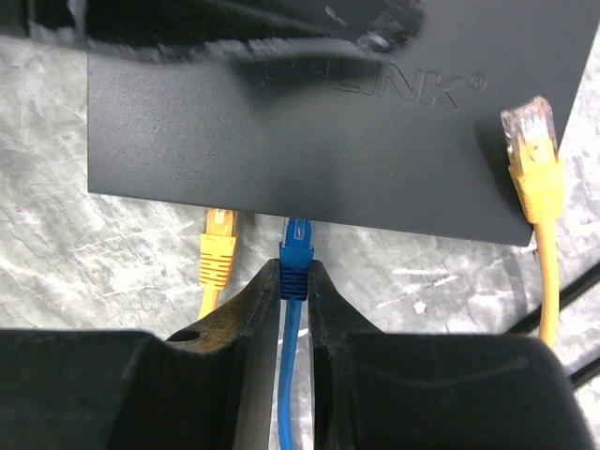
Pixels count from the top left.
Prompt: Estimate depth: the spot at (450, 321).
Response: Around 17.5 cm.

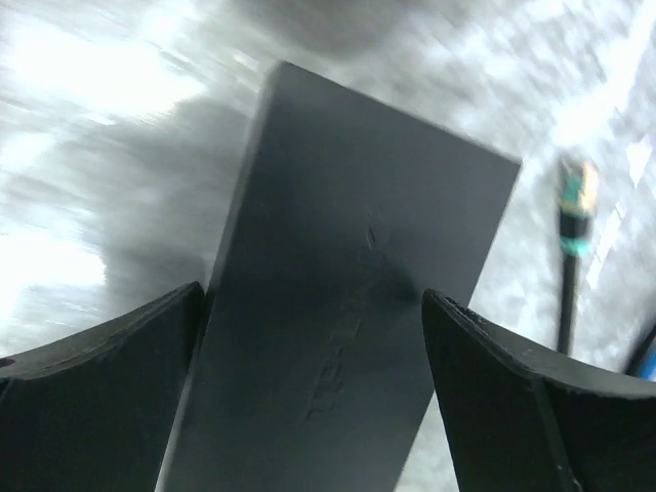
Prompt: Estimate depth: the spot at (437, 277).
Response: Around 15.2 cm.

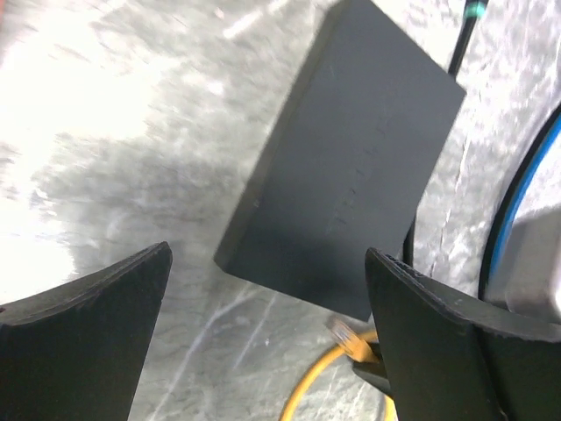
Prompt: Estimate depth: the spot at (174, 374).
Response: Around 18.8 cm.

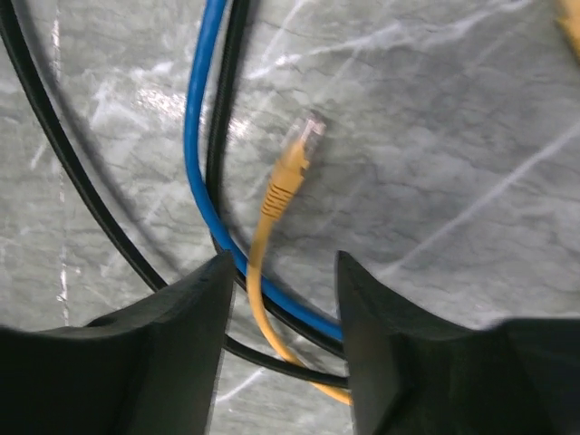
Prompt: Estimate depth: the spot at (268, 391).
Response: Around 22.6 cm.

